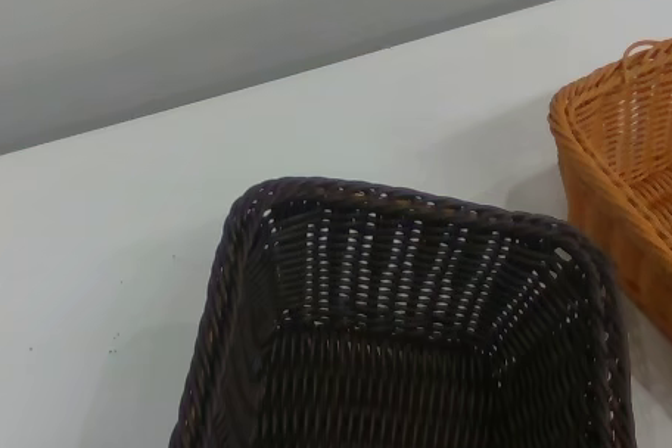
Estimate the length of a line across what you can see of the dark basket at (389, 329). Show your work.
Physical size ≈ 20.7 cm
Edge pixels: (179, 420), (631, 420)
Size in the image = 631 - 179 = 452 px
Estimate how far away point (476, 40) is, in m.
0.73
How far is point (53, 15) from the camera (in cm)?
65.7
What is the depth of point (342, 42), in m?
0.80
